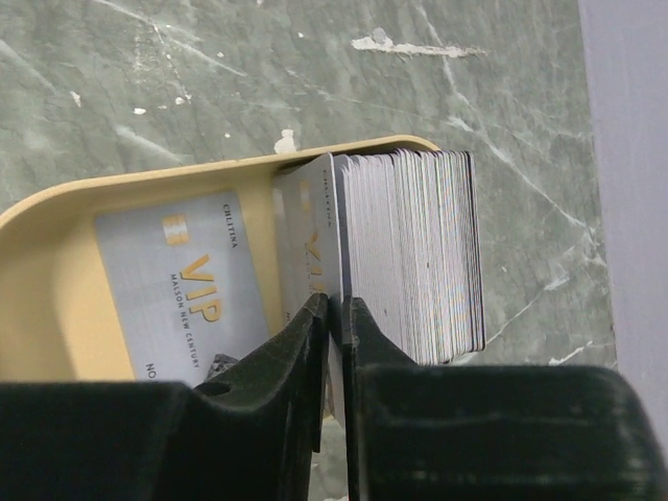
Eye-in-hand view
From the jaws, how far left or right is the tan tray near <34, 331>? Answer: 10.0 centimeters to the left
